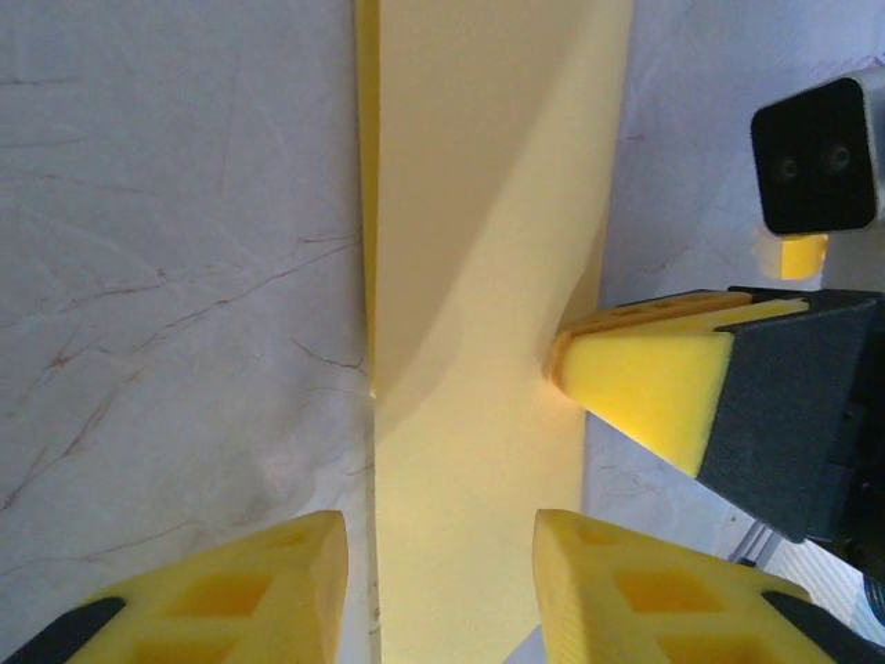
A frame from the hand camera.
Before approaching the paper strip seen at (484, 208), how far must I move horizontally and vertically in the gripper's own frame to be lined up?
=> 11 mm to the right, 44 mm up.
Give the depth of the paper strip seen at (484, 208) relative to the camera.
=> 124 mm.
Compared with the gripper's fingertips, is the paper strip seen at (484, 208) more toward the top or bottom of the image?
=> Top.
